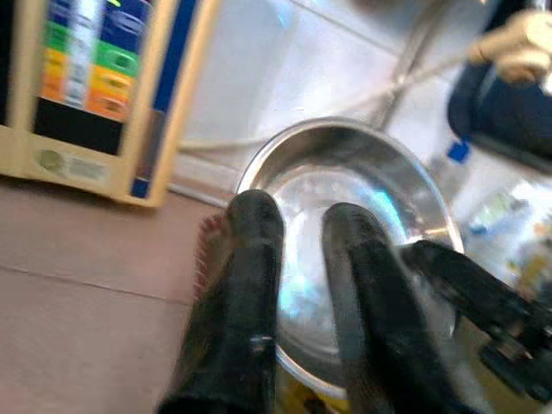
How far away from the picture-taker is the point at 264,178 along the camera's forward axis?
0.640ft

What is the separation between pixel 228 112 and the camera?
482mm

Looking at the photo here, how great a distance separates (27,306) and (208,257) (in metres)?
0.162

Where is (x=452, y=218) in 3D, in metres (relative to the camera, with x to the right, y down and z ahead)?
(0.122, 0.008, 0.241)

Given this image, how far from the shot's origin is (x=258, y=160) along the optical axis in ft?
0.603

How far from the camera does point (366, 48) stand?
0.492m

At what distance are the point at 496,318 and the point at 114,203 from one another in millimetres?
346

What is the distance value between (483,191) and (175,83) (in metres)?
0.579

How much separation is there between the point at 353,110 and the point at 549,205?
37.4 centimetres

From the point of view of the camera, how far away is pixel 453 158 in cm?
53.8

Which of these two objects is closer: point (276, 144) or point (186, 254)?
point (276, 144)

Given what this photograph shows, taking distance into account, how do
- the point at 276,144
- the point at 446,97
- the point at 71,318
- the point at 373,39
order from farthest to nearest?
the point at 446,97 > the point at 373,39 > the point at 71,318 > the point at 276,144

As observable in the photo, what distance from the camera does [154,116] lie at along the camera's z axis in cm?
30.6

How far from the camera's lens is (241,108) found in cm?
48.5

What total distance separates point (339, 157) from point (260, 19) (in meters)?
0.314

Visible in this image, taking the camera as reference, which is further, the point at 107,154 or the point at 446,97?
the point at 446,97

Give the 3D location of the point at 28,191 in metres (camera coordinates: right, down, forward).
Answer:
(-0.234, -0.015, 0.319)

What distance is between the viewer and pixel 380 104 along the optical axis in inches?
20.18

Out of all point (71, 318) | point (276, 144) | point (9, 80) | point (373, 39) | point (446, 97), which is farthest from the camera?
point (446, 97)

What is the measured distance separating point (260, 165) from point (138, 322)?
146 mm

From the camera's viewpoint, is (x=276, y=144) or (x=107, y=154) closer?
(x=276, y=144)

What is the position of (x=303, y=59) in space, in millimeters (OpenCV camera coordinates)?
(34, -206, 480)

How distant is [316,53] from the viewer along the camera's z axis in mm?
481
